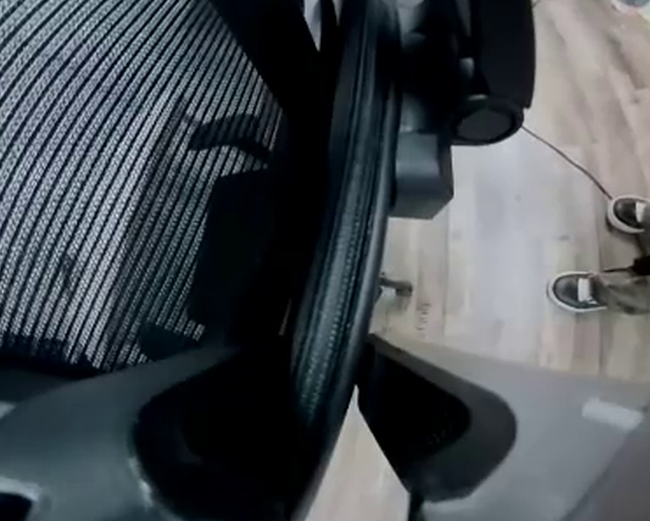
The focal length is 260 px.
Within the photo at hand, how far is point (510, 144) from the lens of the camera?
78.2 centimetres

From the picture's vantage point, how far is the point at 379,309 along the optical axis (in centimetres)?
98.2

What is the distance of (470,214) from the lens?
2.775 feet

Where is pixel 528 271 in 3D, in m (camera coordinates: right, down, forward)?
(0.641, 0.056, 0.732)

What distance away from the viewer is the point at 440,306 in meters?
0.870

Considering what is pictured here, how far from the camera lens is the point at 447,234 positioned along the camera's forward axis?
2.898 ft

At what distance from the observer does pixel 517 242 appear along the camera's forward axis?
75.6cm

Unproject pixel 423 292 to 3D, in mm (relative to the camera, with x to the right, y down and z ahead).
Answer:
(341, 116, 907)

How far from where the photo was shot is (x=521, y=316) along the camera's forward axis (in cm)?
73.0

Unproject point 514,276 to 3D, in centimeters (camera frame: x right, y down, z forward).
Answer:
(60.0, 7.0, 75.4)

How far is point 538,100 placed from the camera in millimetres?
722

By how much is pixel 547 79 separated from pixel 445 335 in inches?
41.31

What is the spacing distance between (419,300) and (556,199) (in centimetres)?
57.8

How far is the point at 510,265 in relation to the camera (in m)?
0.763
